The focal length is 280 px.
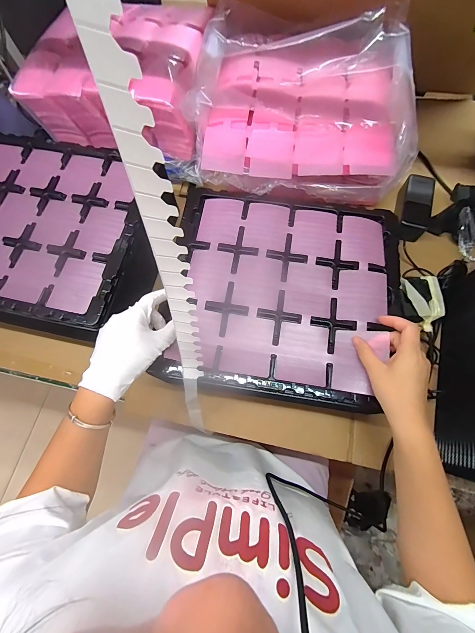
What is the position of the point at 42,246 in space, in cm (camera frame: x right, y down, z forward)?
(-32.5, -11.7, 47.3)

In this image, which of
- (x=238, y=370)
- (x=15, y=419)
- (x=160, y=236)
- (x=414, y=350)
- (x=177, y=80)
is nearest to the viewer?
(x=160, y=236)

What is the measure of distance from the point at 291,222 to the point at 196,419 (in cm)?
36.8

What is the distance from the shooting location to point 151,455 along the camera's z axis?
0.524 m

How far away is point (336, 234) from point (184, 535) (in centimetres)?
45.8

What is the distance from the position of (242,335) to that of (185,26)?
1.854ft

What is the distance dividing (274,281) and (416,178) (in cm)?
40.1

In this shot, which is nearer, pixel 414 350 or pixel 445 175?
pixel 414 350

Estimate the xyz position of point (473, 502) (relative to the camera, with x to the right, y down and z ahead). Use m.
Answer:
(0.373, 0.293, 0.447)

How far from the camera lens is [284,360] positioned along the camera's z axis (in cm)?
42.1

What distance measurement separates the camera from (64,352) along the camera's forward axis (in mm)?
629

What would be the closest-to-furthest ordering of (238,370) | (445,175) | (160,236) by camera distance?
(160,236) → (238,370) → (445,175)

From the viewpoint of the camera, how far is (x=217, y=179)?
544 millimetres

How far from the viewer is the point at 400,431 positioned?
34.0cm

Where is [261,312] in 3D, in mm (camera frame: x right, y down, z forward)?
(37, -7, 439)

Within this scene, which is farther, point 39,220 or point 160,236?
point 39,220

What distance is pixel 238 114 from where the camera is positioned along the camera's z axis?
0.495 m

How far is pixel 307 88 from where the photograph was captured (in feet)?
1.663

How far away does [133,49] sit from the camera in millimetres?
483

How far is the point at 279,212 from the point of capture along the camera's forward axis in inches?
19.44

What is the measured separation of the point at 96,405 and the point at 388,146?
1.877ft

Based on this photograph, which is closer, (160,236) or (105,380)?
(160,236)
